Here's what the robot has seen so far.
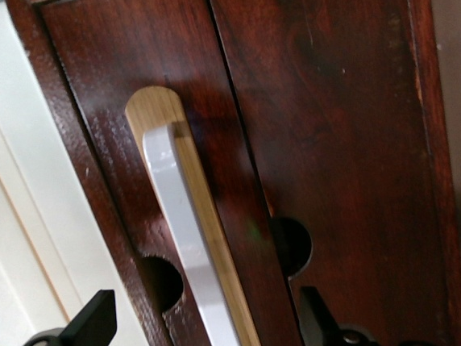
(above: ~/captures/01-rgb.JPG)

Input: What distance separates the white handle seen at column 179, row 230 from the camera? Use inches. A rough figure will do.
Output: 6
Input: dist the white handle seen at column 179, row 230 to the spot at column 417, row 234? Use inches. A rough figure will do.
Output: 6
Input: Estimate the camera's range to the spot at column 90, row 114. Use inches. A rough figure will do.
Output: 7
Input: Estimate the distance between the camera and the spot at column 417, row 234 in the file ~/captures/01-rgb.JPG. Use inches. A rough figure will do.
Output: 8
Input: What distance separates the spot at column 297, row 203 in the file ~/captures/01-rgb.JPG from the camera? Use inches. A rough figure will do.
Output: 7
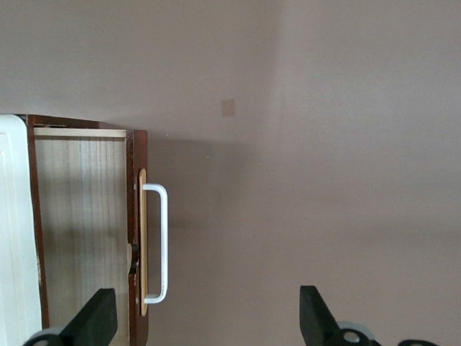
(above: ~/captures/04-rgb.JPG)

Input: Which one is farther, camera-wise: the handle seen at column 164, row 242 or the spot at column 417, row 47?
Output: spot at column 417, row 47
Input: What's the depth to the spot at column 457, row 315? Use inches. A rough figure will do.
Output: 25
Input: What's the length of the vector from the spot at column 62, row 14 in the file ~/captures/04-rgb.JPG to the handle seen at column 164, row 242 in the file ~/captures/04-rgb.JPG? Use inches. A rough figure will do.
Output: 17
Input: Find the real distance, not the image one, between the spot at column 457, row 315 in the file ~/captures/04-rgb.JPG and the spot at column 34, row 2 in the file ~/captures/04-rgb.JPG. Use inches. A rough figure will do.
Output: 38
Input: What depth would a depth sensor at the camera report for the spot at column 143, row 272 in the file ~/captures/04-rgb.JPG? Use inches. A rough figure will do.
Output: 16
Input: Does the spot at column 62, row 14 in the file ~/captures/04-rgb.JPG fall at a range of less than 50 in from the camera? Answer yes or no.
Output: Yes.
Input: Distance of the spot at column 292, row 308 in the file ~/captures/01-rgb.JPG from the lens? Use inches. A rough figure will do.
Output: 8
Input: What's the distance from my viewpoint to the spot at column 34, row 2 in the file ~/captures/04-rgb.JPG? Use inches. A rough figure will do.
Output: 20
